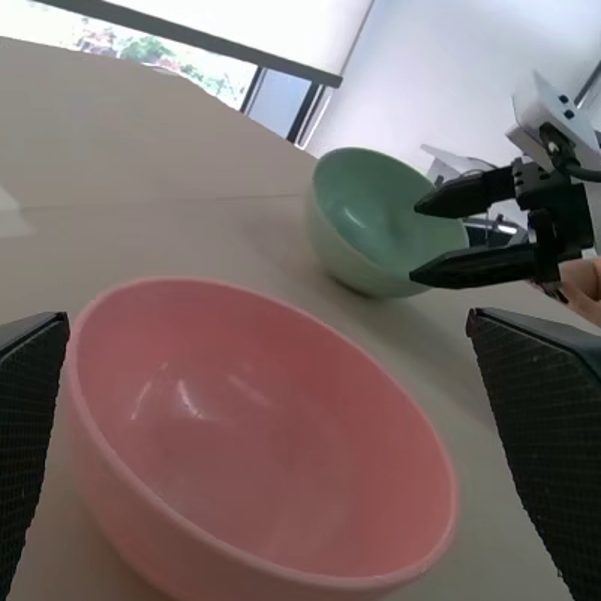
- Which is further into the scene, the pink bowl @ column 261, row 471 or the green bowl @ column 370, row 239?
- The green bowl is the more distant one.
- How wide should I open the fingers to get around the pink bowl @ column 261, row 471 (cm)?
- The pink bowl @ column 261, row 471: about 13.0 centimetres.
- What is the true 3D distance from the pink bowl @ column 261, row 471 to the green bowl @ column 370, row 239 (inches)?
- Looks like 11.7 inches.
